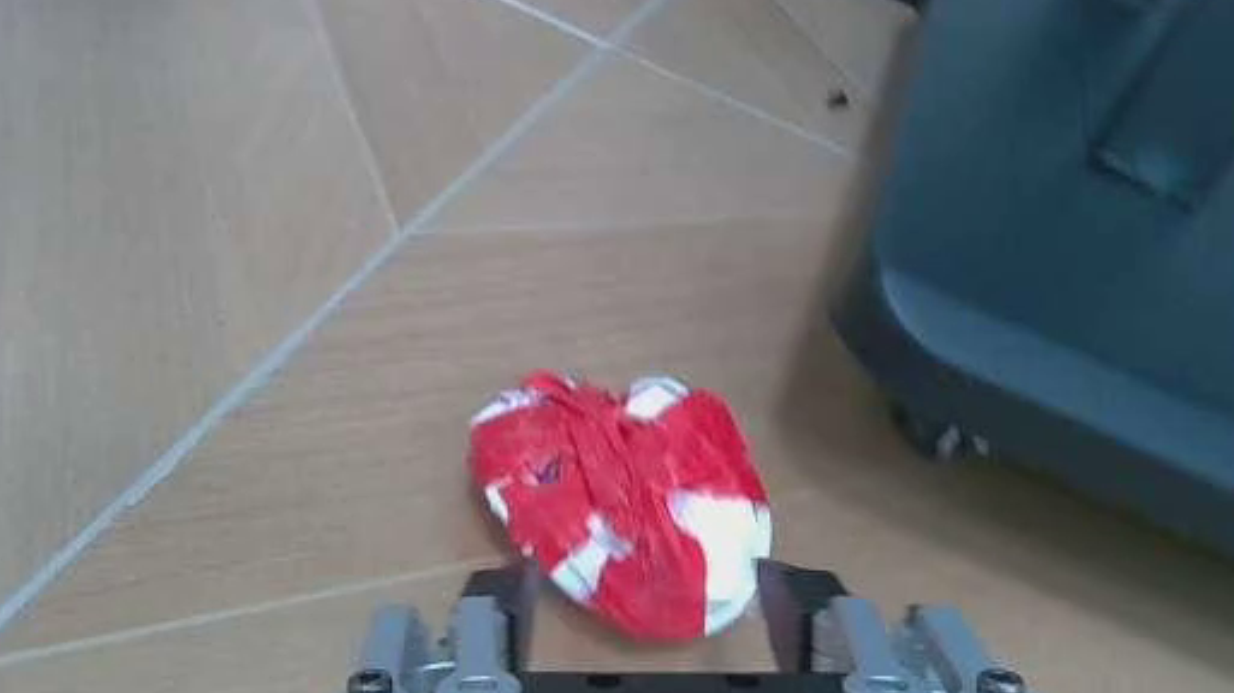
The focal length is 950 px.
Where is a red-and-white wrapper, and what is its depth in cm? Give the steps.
Position in the image: (629, 494)
Edges: (487, 501), (768, 513)
Size in pixels = sqrt((768 - 487)**2 + (513 - 501)**2) = 281 px
Actual size ~ 7.6 cm
Distance = focal length * actual size / size in pixels = 950 * 7.6 / 281 = 25.7 cm
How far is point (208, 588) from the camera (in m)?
0.24
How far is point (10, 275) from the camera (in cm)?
28.8
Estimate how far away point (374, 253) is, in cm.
33.5
